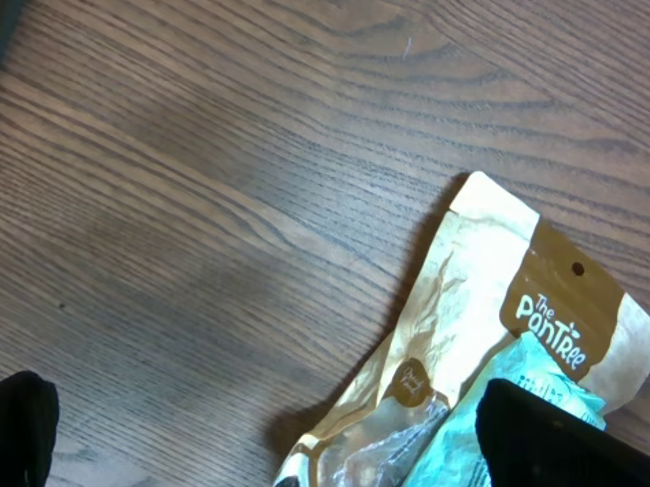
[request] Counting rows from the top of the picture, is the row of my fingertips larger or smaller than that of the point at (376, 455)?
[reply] smaller
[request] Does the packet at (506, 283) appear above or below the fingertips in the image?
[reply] above
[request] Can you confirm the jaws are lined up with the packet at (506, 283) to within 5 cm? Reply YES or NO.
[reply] NO
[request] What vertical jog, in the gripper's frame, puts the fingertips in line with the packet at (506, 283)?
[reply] down 4.5 cm
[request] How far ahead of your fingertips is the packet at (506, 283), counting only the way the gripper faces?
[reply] 12.0 cm
